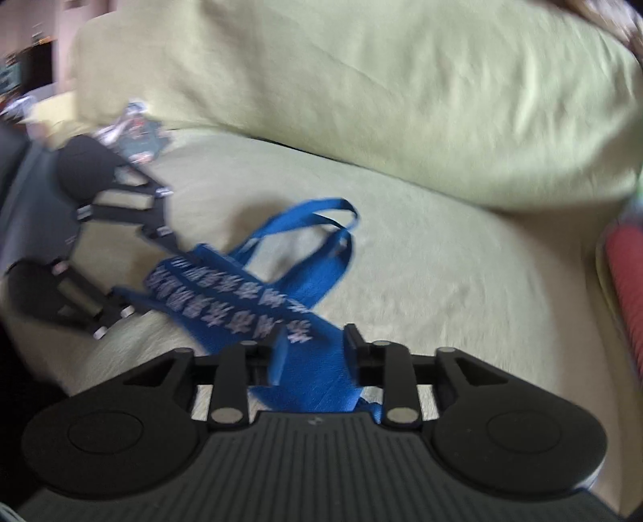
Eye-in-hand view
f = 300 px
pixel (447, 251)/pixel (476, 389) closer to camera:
pixel (476, 389)
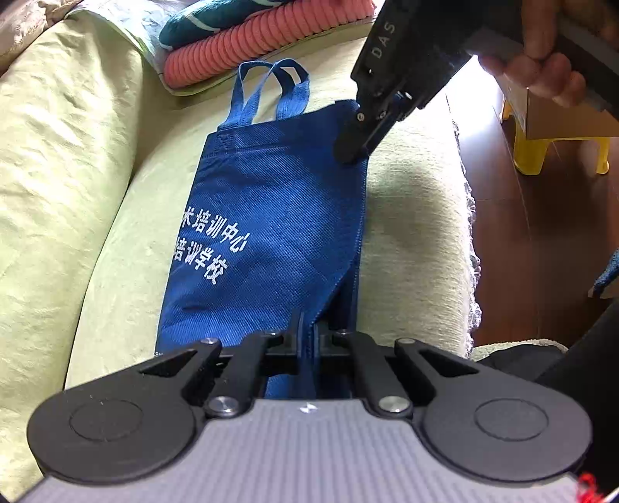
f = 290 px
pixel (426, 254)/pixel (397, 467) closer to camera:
pixel (397, 467)
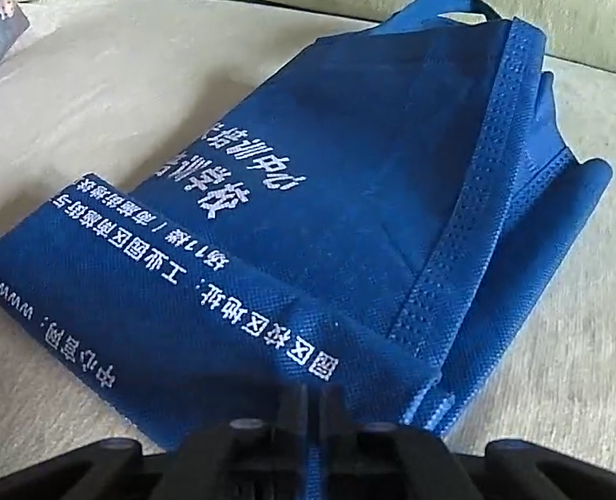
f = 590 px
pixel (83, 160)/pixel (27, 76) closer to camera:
pixel (83, 160)
